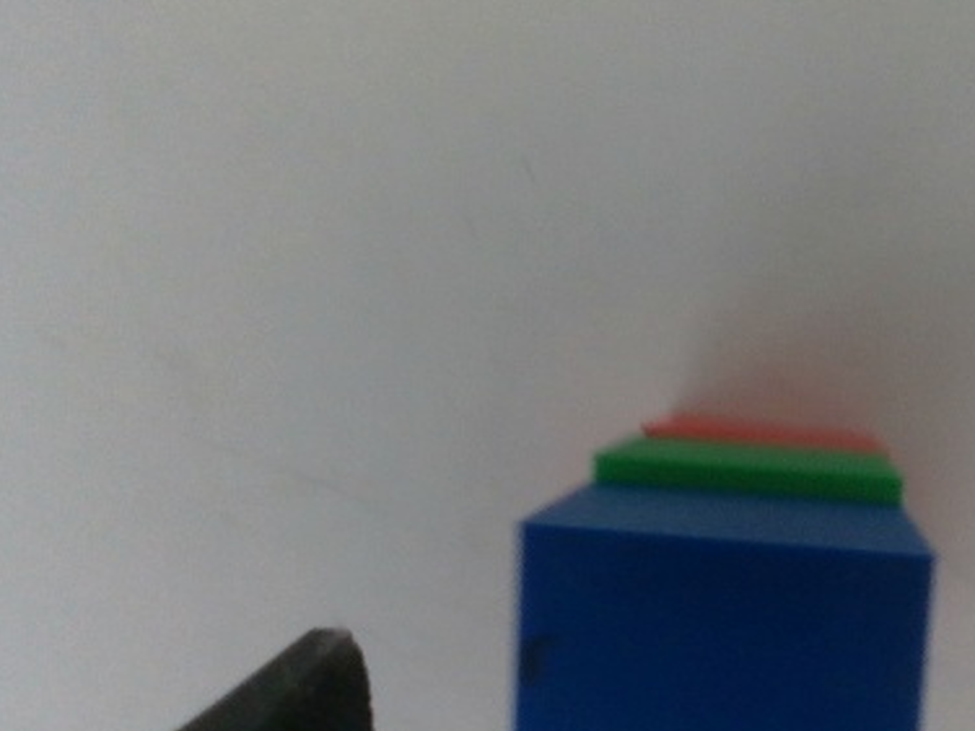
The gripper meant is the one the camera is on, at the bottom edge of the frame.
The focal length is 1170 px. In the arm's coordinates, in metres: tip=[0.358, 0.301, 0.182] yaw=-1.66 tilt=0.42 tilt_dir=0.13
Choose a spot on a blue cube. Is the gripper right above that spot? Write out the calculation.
Blue cube: pixel (724, 610)
Where the gripper would land: (725, 683)
Offset right in the picture: about 0.000 m
Offset up in the picture: about 0.010 m
Picture right, in the arm's axes = (cos(yaw), sin(yaw)) = (cos(-1.66), sin(-1.66)) = (-0.089, -0.996)
Picture up, in the arm's axes = (-sin(yaw), cos(yaw)) = (0.996, -0.089)
Move = offset right * picture right + offset up * picture up = 0.000 * (-0.089, -0.996) + 0.010 * (0.996, -0.089) = (0.010, -0.001) m
Goal = tip + move = (0.358, 0.301) + (0.010, -0.001) = (0.368, 0.300) m
Length of the move = sqrt(0.010^2 + (-0.001)^2) = 0.010 m
Lined up (within 0.02 m)? 0.010 < 0.02, so yes
